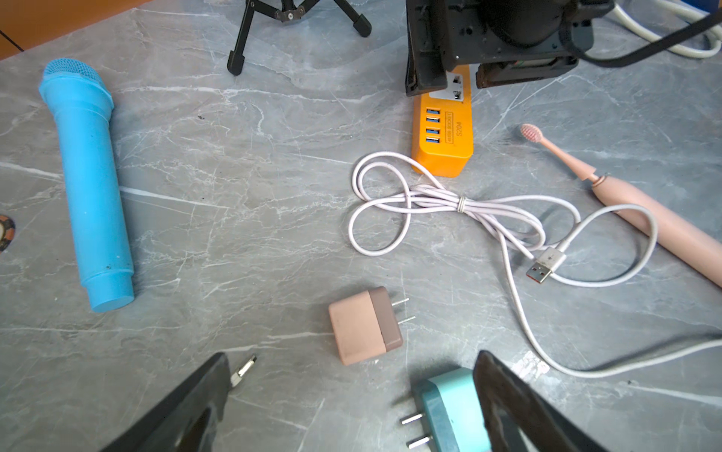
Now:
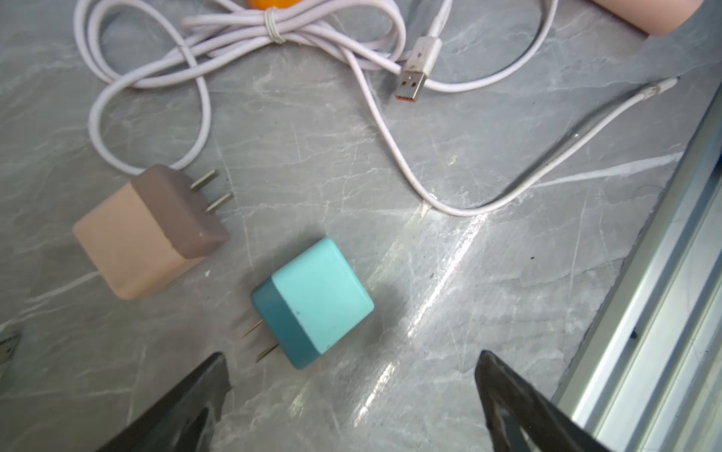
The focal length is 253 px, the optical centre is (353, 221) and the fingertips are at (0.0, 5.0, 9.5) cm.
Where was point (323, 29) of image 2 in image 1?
[490, 218]
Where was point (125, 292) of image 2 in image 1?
[348, 360]
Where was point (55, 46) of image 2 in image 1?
[329, 195]
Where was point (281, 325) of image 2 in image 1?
[440, 426]
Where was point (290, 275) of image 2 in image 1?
[450, 390]
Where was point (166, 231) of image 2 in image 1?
[381, 331]
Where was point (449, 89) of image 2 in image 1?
[562, 280]
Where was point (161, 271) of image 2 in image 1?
[372, 354]
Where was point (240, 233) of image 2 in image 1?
[405, 341]
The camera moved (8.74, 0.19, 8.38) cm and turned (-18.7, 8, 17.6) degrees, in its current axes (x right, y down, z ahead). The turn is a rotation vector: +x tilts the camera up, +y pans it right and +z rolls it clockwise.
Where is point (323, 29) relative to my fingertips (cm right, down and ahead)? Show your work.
Match in image 1: (490, 218)
Lens distortion: small
With the camera's turn undone = (490, 218) rotated by (18.7, -8, -17.6) degrees = (437, 98)
Shift in x = 437 - 323 = 114 px
Pixels from centre = 437 - 353 = 84 px
Depth = (focal length × move right - pixels from centre × move ahead) / shift = (253 × 8.74 - 84 × 8.38) / 114 = (2211.22 - 703.92) / 114 = 1507.3 / 114 = 13.2 cm
Right of the camera ≈ -1.6 cm
Down from the camera ≈ -9.3 cm
From the fingertips = (right, down, depth) - fingertips = (-1.6, -9.3, 13.2) - (0.0, 5.0, 9.5) = (-1.6, -14.3, 3.7) cm
Between the fingers? no
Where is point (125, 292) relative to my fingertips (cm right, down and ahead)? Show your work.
Match in image 1: (348, 360)
Lens distortion: small
With the camera's turn undone = (348, 360) rotated by (18.7, -8, -17.6) degrees = (341, 268)
Shift in x = 341 - 125 = 216 px
Pixels from centre = 341 - 353 = -12 px
Depth = (focal length × move right - pixels from centre × move ahead) / shift = (253 × 8.74 - (-12) × 8.38) / 216 = (2211.22 - (-100.56)) / 216 = 2311.78 / 216 = 10.7 cm
Right of the camera ≈ -9.6 cm
Down from the camera ≈ 2.8 cm
From the fingertips = (right, down, depth) - fingertips = (-9.6, 2.8, 10.7) - (0.0, 5.0, 9.5) = (-9.6, -2.2, 1.2) cm
Between the fingers? no
